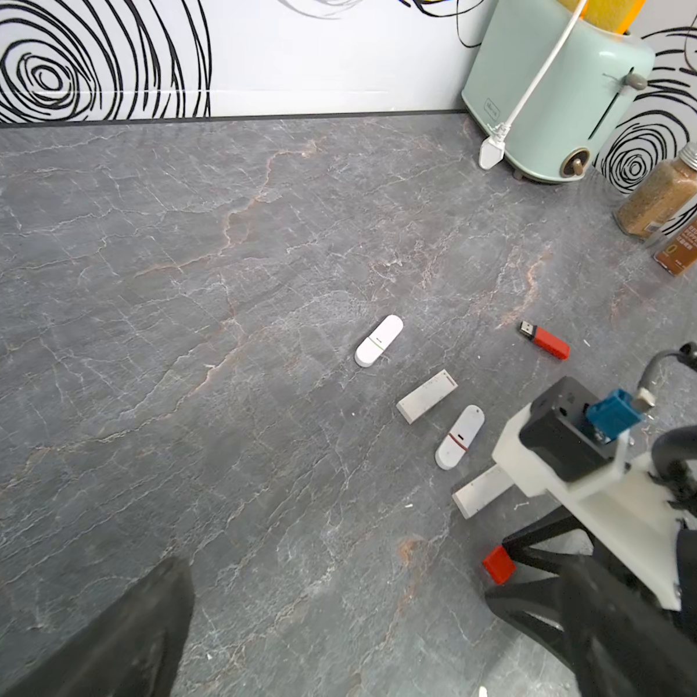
### Whether the red usb drive at 545,340 is to the gripper's right. (yes/no)
yes

### Say whether the small red plastic cap at 498,562 is less than 40 centimetres from the pincer tips. (yes/no)
yes

### Still short of the red usb drive at 545,340 after the jaws advance 20 centimetres straight ahead? (yes/no)
yes

